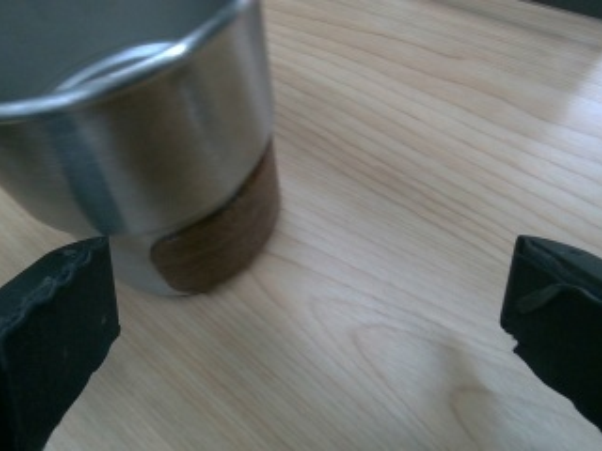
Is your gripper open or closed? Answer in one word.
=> Open
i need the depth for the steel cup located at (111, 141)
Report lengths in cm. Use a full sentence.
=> Along the camera's viewing axis, the steel cup located at (111, 141) is 7 centimetres out.
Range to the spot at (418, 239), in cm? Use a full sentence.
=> In camera coordinates, the spot at (418, 239) has a depth of 14 centimetres.
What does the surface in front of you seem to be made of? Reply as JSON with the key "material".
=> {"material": "wood"}
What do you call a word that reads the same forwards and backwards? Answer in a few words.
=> A palindrome
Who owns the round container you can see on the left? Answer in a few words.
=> I can't tell from the photo.
